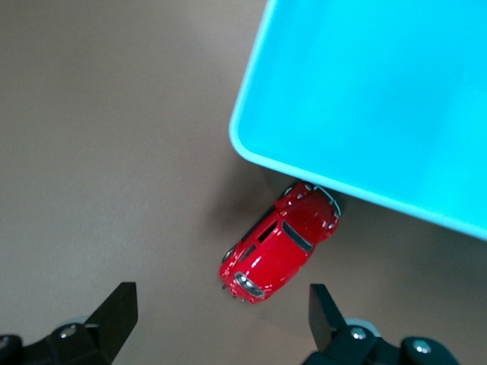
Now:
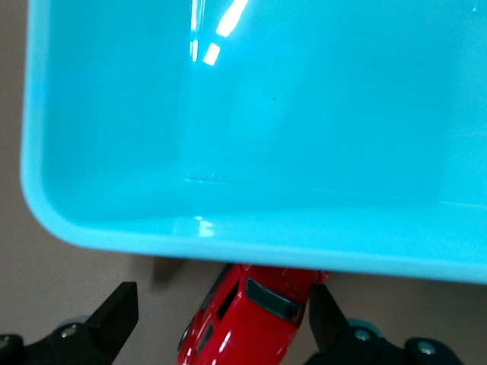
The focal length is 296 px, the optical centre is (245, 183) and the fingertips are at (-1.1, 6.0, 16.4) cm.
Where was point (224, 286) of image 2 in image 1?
[265, 223]
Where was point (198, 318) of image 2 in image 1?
[241, 244]
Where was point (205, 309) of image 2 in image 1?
[247, 238]
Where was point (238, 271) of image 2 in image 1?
[277, 215]
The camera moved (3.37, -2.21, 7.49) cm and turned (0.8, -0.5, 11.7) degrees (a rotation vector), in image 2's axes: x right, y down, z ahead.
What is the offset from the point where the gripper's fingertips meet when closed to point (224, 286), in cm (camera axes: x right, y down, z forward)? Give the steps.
Match in image 1: (265, 223)
Lens distortion: small
Corrected for the turn = (265, 223) rotated by (-0.8, 0.5, -11.7) degrees = (276, 222)
Shift in y = 222 - 286 = -64 px
Pixels from centre = 222 - 183 = 39 px
Depth = (focal length · move down - pixels from centre · move ahead) / shift = (296 · (-2.21) - 39 · 7.49) / (-64) = (-654.16 - 292.11) / (-64) = -946.27 / (-64) = 14.8 cm
Right of the camera = (x - centre x) · depth / focal length = (224 - 245) · 14.8 / 296 = -1.1 cm
Down from the camera = (y - centre y) · depth / focal length = (286 - 183) · 14.8 / 296 = 5.2 cm
From the fingertips = (right, down, depth) - fingertips = (-1.1, 5.2, 14.8) - (-1.1, 6.0, 16.4) = (0.0, -0.8, -1.6) cm
Between the fingers? yes
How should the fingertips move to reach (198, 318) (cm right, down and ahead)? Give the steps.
Match in image 1: (241, 244)
Lens distortion: small
Corrected for the turn = (241, 244) rotated by (-0.8, 0.5, -11.7) degrees = (256, 248)
Shift in y = 248 - 318 = -70 px
Pixels from centre = 248 - 183 = 65 px
Depth = (focal length · move down - pixels from centre · move ahead) / shift = (296 · (-2.21) - 65 · 7.49) / (-70) = (-654.16 - 486.85) / (-70) = -1141.01 / (-70) = 16.3 cm
Right of the camera = (x - centre x) · depth / focal length = (198 - 245) · 16.3 / 296 = -2.6 cm
Down from the camera = (y - centre y) · depth / focal length = (318 - 183) · 16.3 / 296 = 7.4 cm
From the fingertips = (right, down, depth) - fingertips = (-2.6, 7.4, 16.3) - (-1.1, 6.0, 16.4) = (-1.5, 1.4, -0.1) cm
Between the fingers? maybe
